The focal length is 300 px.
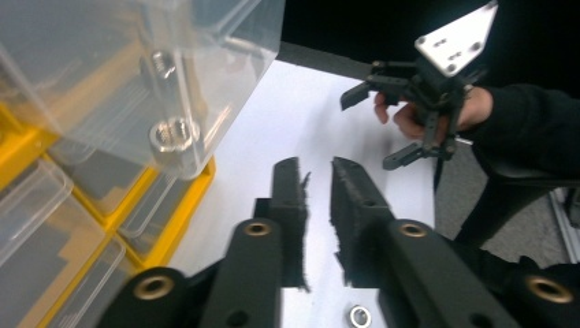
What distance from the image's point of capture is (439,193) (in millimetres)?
1236

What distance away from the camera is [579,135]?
0.37m

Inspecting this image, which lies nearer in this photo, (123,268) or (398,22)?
(123,268)

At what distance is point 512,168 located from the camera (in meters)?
0.41

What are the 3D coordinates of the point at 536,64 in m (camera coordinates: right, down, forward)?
(1.047, -0.421, 1.249)

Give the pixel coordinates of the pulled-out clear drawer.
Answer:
[137, 75]

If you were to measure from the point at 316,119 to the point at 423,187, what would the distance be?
7.31 inches

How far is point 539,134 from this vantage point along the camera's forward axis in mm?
372

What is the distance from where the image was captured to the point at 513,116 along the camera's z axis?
0.37 m

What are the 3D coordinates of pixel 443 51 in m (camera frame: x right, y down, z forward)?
(0.147, -0.108, 0.281)

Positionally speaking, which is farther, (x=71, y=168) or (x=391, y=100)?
(x=391, y=100)

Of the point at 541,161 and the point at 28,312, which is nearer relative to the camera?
the point at 28,312

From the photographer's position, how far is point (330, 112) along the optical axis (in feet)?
1.58

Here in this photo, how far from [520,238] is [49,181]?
4.768 ft

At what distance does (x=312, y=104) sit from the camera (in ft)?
1.60

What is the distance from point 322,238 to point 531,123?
29.9 cm

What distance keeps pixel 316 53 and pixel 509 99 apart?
4.119 feet

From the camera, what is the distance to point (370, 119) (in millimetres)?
481
